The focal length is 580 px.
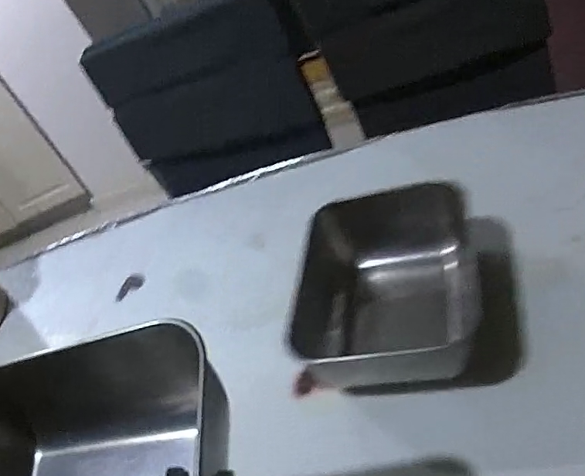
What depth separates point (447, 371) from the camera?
27.7 centimetres

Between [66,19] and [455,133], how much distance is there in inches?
69.67

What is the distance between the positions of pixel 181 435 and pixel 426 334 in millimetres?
180

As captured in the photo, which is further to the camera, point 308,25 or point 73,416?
point 308,25

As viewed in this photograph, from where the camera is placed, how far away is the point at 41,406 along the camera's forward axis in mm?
183

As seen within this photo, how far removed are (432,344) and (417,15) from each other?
24.78 inches

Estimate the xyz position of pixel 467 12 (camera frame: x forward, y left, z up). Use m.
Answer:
(0.794, -0.264, 0.342)

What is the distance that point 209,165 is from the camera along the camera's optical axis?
3.220 ft

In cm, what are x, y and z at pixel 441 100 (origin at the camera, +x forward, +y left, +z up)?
(88.3, -23.7, 22.3)

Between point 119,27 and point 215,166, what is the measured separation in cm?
137.0

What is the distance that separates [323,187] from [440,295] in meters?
0.164

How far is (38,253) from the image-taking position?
2.012 ft

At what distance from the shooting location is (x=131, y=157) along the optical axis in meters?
2.195

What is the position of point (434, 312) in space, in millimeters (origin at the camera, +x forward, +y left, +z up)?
(332, -84, -41)

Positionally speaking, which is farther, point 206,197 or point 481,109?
point 481,109

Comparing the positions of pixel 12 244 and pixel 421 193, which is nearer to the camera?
pixel 421 193

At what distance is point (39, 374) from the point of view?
17.7 cm

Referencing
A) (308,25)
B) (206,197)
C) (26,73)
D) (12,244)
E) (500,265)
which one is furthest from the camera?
(12,244)

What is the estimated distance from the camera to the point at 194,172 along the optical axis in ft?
3.287

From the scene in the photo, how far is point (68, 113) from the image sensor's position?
2087 millimetres

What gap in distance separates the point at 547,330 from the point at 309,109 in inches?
24.03

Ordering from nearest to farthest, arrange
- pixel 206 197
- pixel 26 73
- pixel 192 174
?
1. pixel 206 197
2. pixel 192 174
3. pixel 26 73

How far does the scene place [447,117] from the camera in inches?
35.49
